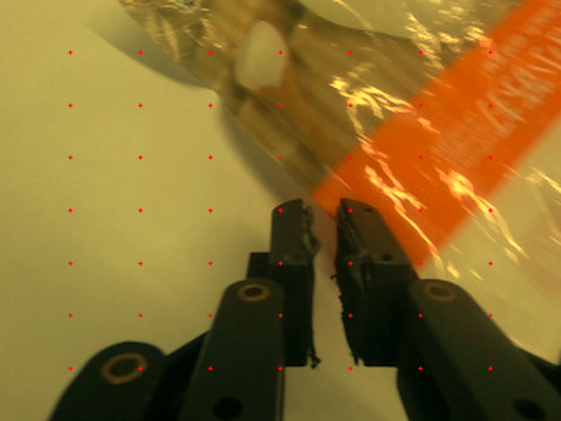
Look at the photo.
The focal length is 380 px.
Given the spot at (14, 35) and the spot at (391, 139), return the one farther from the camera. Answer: The spot at (14, 35), by depth.
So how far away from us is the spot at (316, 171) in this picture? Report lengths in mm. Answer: Roughly 115 mm from the viewpoint.
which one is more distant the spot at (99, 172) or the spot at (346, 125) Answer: The farther one is the spot at (99, 172).
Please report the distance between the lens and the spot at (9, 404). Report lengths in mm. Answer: The camera is 120 mm from the spot at (9, 404).
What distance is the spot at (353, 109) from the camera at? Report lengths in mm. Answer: Close to 117 mm.
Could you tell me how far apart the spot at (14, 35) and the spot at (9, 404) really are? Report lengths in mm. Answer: Looks like 136 mm.
